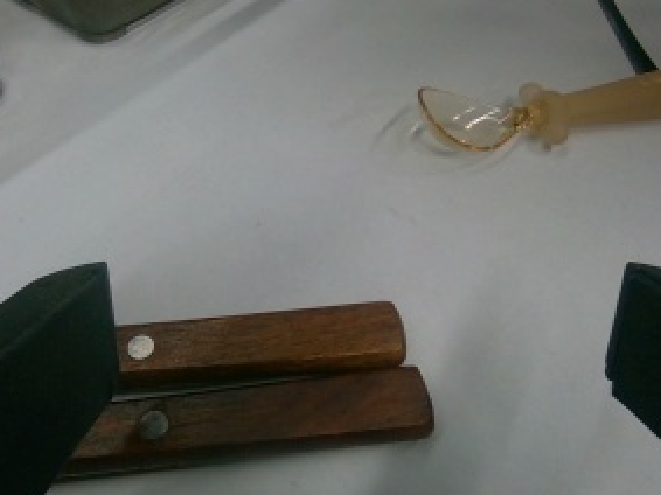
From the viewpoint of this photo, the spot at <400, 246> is 152 mm away.
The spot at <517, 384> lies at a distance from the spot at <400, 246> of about 49 mm.
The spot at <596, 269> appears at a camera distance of 156 mm.
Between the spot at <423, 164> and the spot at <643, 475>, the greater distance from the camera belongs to the spot at <423, 164>.
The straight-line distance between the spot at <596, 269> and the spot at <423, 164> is 63 mm.
